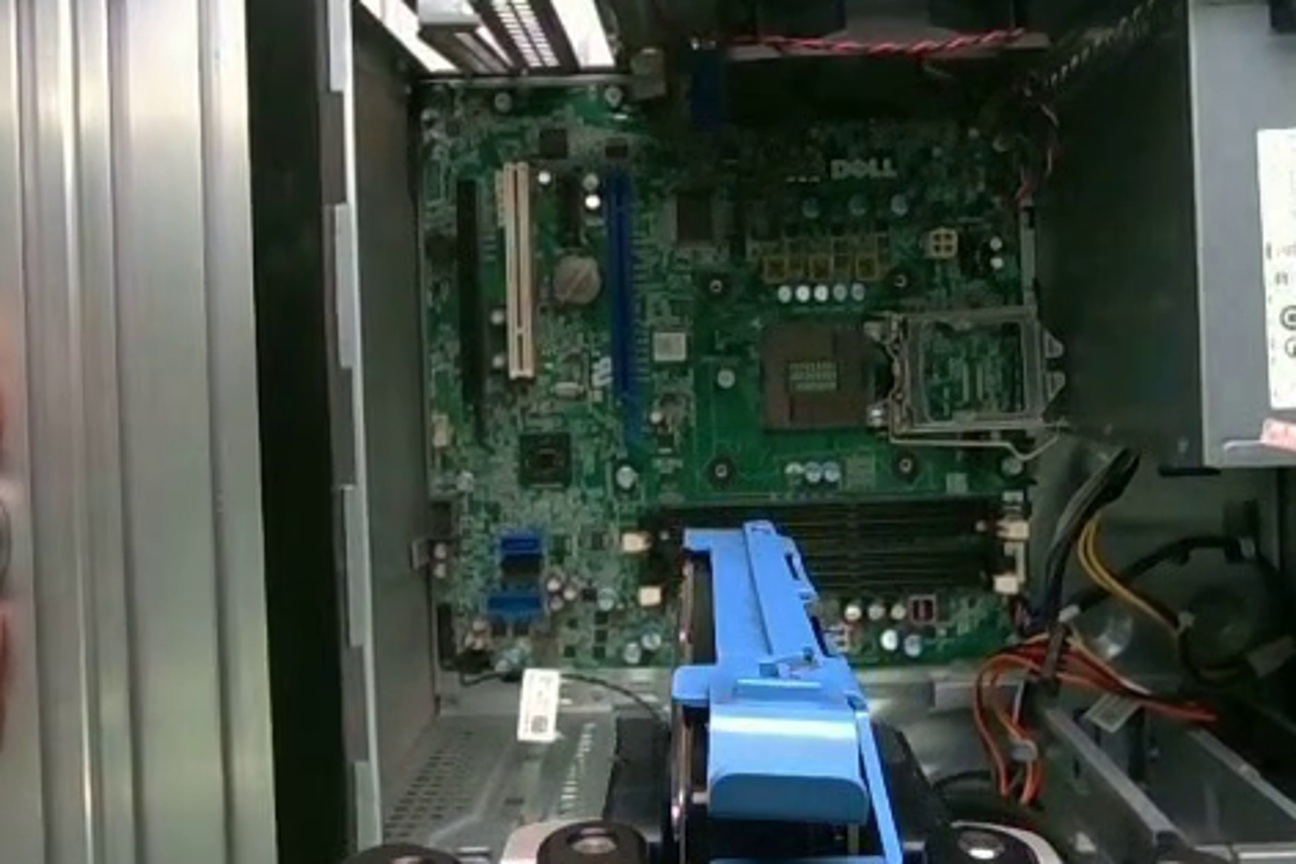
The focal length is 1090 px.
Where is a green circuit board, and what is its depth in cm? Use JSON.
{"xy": [697, 323], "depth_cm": 44.5}
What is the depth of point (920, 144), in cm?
44.3
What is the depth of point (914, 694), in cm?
45.5
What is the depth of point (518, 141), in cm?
44.5
